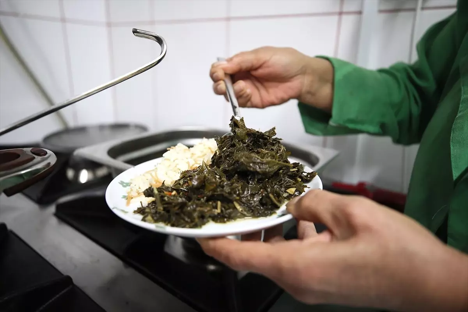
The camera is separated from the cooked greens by 363 millimeters.
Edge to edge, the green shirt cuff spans 139 millimeters.
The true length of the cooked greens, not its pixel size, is 182 millimeters.
